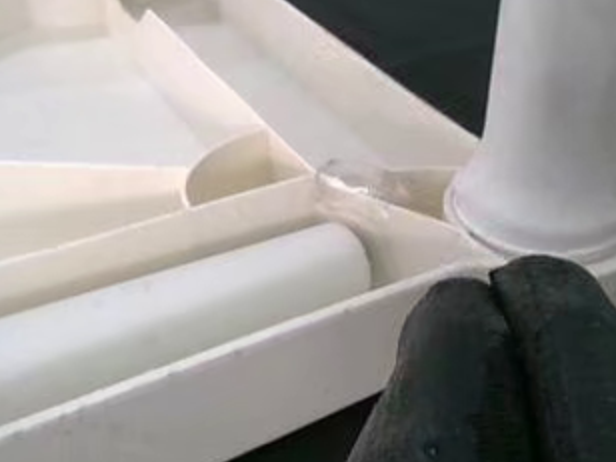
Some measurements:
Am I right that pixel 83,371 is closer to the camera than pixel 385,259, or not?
yes
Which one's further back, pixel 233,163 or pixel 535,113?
pixel 233,163
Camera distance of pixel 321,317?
18.2 centimetres
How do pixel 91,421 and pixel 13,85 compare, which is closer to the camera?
pixel 91,421
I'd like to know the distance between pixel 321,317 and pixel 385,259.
4.4 centimetres
